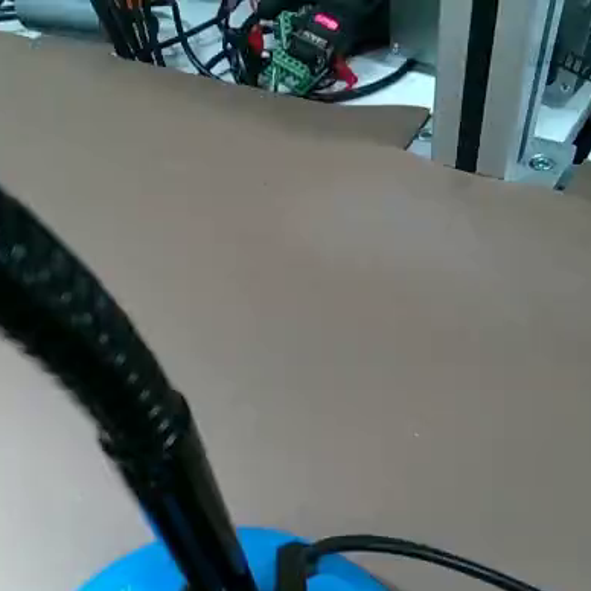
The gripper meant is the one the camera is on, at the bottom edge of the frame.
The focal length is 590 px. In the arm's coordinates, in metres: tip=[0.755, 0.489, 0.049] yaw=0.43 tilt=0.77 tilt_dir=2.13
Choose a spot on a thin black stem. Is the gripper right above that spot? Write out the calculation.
Thin black stem: at (156, 434)
Where the gripper would land: (254, 574)
Gap right in the image ≈ 0.008 m (measured in the arm's xy plane; from this camera angle, the point appears left of the landing spot)
Gap up in the image ≈ -0.016 m (measured in the arm's xy plane; from this camera angle, the point appears above the landing spot)
Image right, in the arm's axes = (cos(yaw), sin(yaw)) = (cos(0.43), sin(0.43)) = (0.909, 0.417)
Image up, in the arm's axes = (-sin(yaw), cos(yaw)) = (-0.417, 0.909)
Move = gap right · image right + gap up · image up = 0.008 · (0.909, 0.417) + (-0.016) · (-0.417, 0.909) = (0.014, -0.011) m
Target = tip + move = (0.755, 0.489) + (0.014, -0.011) = (0.769, 0.478) m
Distance to move = √(0.014² + (-0.011)²) = 0.018 m
Lined up (within 0.02 m)? 0.018 < 0.02, so yes
